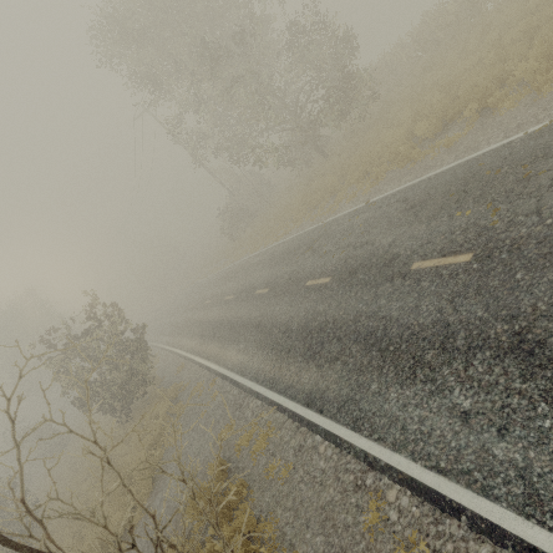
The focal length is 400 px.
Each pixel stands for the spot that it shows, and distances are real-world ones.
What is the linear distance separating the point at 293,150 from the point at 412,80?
921 cm

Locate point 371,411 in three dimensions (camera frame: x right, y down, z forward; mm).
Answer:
(1555, 2215, 6251)

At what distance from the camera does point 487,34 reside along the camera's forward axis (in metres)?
15.6

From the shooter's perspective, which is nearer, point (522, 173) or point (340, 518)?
point (340, 518)

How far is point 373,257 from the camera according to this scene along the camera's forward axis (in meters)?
10.0

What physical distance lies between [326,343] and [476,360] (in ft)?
13.5

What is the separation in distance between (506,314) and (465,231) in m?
2.63

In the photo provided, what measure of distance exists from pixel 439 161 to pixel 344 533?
1007cm

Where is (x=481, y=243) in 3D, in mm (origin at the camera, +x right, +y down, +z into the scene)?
(3555, -548, 6805)

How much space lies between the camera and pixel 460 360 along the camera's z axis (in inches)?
213

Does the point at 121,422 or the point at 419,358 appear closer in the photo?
the point at 419,358

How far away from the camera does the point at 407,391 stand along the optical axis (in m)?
5.86

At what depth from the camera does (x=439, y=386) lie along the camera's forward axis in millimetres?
5418

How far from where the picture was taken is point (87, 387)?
180 inches

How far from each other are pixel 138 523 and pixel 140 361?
324 inches

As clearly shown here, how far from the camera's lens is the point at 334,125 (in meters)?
21.1

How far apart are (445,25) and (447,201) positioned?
15937 mm

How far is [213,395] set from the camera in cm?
1342

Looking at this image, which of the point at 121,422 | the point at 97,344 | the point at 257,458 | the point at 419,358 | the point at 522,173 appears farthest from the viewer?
the point at 121,422

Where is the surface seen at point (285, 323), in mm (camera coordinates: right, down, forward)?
(300, 1452, 11927)

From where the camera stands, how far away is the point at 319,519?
5.81 m

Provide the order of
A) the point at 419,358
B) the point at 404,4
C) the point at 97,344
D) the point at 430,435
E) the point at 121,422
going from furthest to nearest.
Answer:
the point at 404,4
the point at 121,422
the point at 97,344
the point at 419,358
the point at 430,435

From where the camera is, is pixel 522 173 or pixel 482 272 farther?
pixel 522 173
